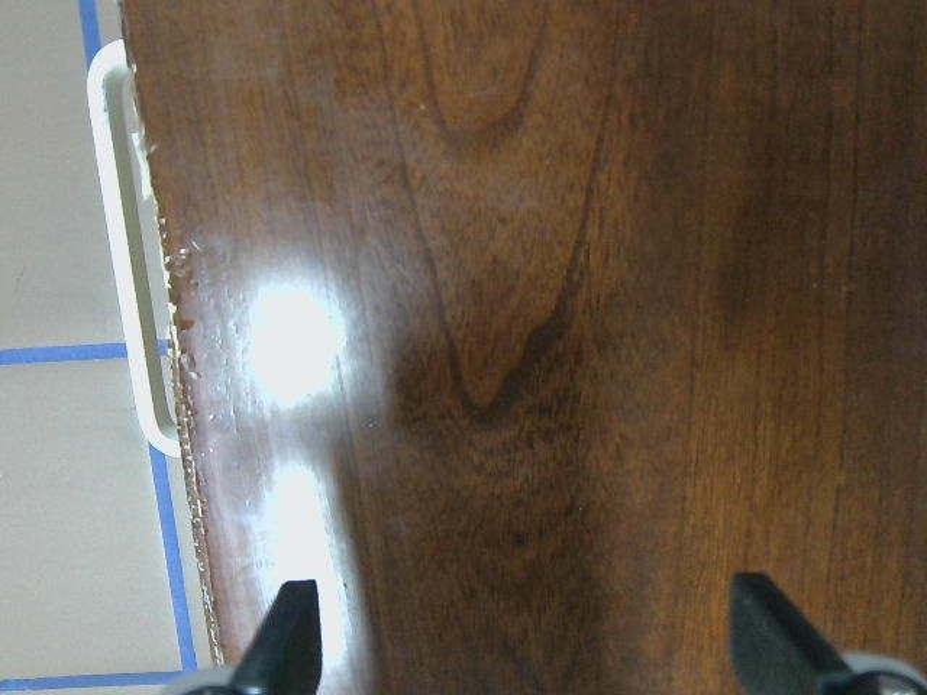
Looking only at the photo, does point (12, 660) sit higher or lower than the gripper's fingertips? lower
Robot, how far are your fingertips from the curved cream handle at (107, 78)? roughly 24.2 cm
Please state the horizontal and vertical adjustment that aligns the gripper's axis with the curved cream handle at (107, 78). left: 15.2 cm and up: 15.0 cm
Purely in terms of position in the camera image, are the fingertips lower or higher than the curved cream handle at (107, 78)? lower
